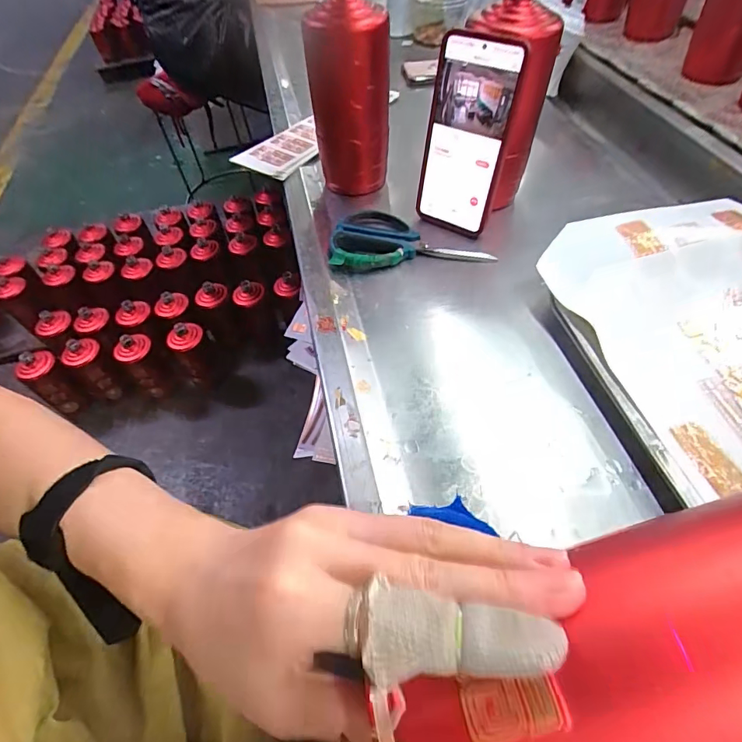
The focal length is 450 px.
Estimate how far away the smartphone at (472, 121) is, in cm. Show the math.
Edge pixels: (490, 34), (447, 229)
True size across the view ≈ 19.0 cm
Size in pixels = √((490 − 447)² + (229 − 34)²) = 200 px
Depth = focal length × true size / size in pixels = 450 × 19.0 / 200 = 42.8 cm
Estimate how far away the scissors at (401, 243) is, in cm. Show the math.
Edge pixels: (332, 268), (495, 257)
True size across the view ≈ 16.9 cm
Size in pixels = √((495 − 332)² + (268 − 257)²) = 163 px
Depth = focal length × true size / size in pixels = 450 × 16.9 / 163 = 46.7 cm
